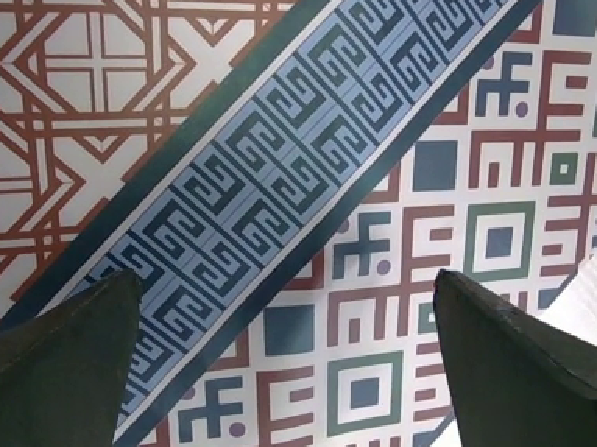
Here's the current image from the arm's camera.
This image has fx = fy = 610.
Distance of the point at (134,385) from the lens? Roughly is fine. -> 6in.
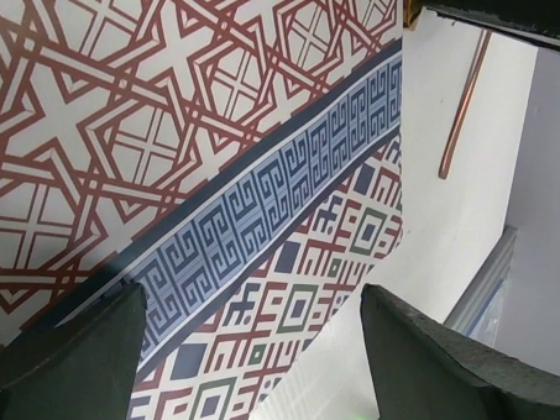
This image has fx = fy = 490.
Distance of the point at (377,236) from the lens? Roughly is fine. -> 11in.
